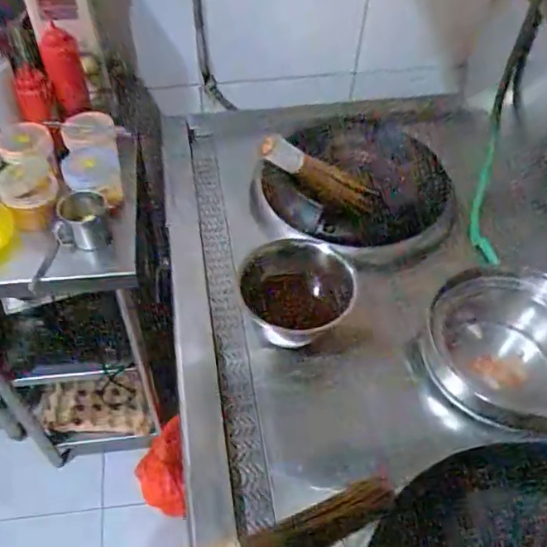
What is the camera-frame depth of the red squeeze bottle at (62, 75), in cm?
103.8
